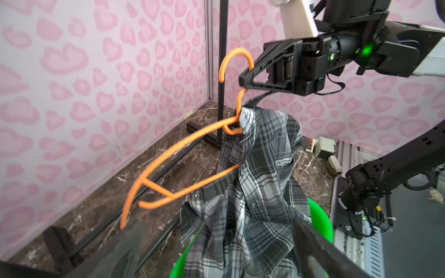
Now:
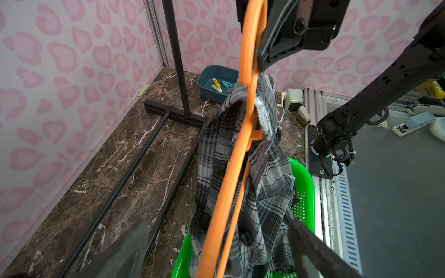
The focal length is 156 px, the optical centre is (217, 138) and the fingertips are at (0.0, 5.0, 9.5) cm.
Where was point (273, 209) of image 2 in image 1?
[281, 238]
